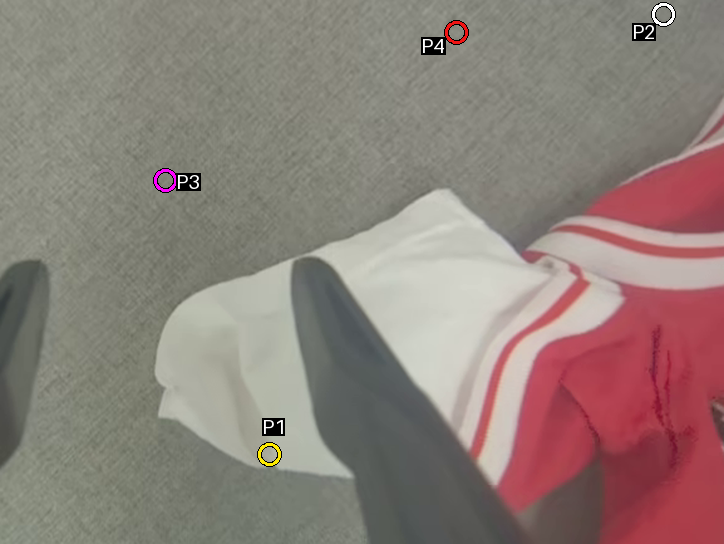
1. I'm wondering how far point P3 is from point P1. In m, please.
0.10 metres
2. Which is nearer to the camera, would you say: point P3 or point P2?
point P3
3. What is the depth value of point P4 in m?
0.24 metres
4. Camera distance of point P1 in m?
0.20 metres
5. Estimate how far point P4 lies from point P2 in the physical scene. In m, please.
0.08 metres
